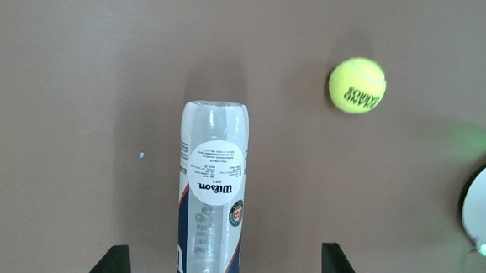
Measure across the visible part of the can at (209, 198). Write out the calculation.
Actual span ≈ 6.9 cm
Endpoints: (179, 198), (243, 200)
Span in pixels = √((243 − 179)² + (200 − 198)²) = 64 px
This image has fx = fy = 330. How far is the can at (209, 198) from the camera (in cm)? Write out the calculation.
Distance = focal length × actual span ÷ span in pixels = 330 × 6.9 ÷ 64 = 35.6 cm
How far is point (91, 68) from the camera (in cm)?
34.8
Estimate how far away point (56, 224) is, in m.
0.365
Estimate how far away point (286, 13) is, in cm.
40.1
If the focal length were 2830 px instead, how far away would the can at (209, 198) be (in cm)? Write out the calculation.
Distance = focal length × actual span ÷ span in pixels = 2830 × 6.9 ÷ 64 = 305.1 cm
